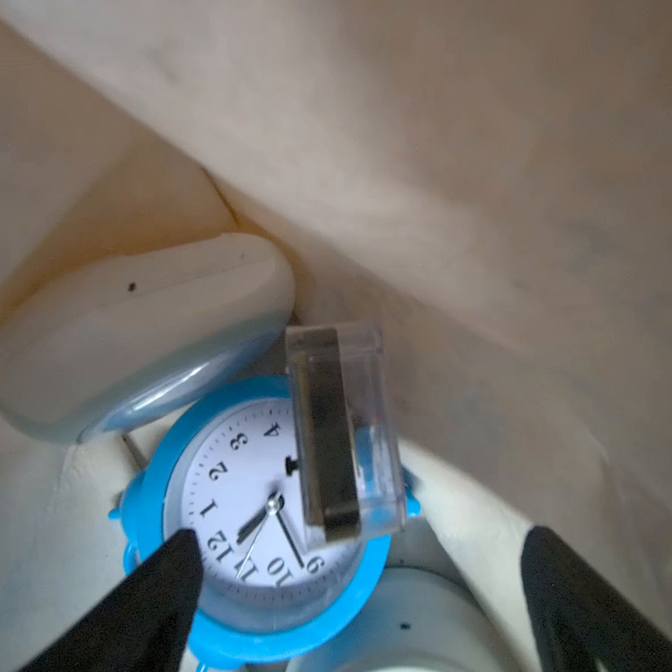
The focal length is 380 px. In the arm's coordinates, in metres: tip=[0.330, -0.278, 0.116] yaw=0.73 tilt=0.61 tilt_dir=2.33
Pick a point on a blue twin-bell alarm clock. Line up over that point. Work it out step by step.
Blue twin-bell alarm clock: at (284, 594)
Where the gripper would land: (361, 525)
Gap right in the picture ≈ -0.034 m
Gap up in the picture ≈ -0.044 m
Picture right, in the arm's axes = (cos(yaw), sin(yaw)) = (cos(0.73), sin(0.73)) = (0.745, 0.667)
Picture up, in the arm's axes = (-sin(yaw), cos(yaw)) = (-0.667, 0.745)
Move = gap right × picture right + gap up × picture up = -0.034 × (0.745, 0.667) + (-0.044) × (-0.667, 0.745) = (0.004, -0.055) m
New position = tip + move = (0.330, -0.278) + (0.004, -0.055) = (0.334, -0.333) m
Length of the move = √(0.004² + (-0.055)²) = 0.055 m
Lined up to begin with (within 0.02 m)? 0.055 ≥ 0.02, so no
